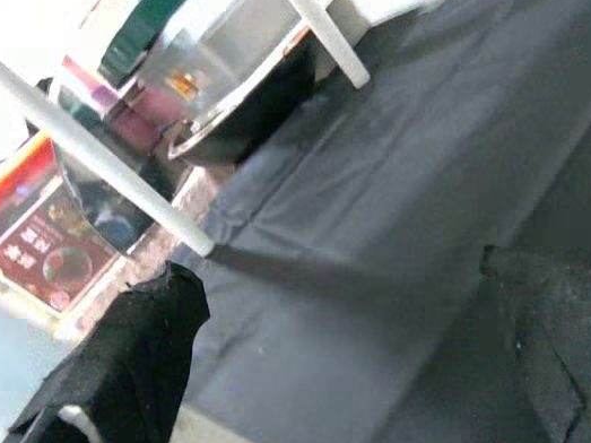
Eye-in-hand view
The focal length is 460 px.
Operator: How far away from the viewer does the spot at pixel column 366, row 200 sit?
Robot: about 43.5 cm
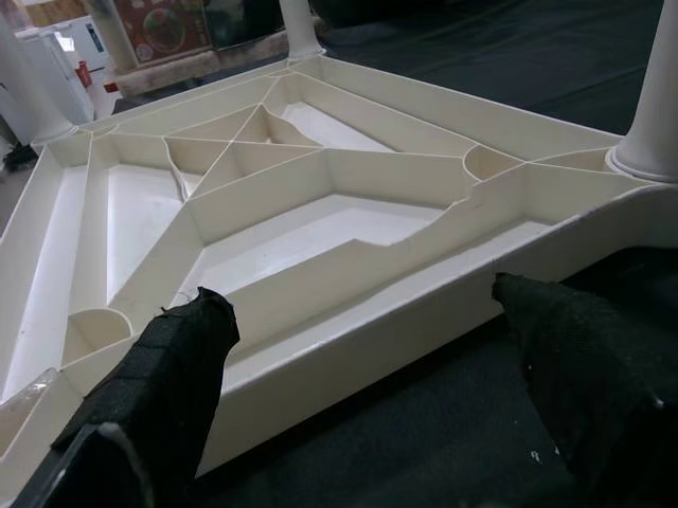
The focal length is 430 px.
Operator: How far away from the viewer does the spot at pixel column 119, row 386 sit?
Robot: about 6.4 cm
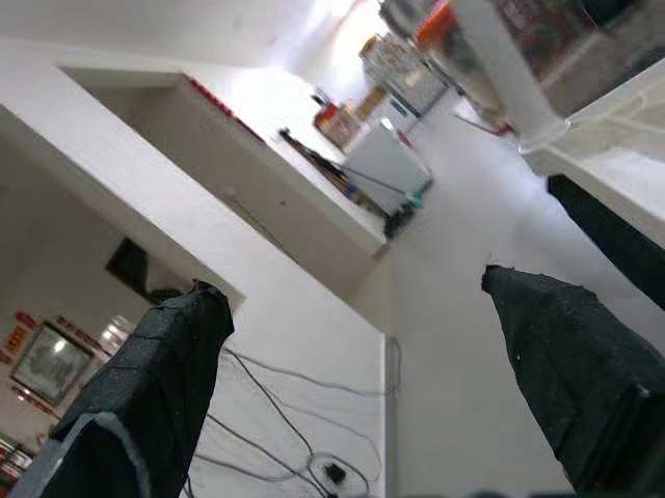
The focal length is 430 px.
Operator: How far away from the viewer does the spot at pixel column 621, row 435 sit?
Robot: about 6.2 cm
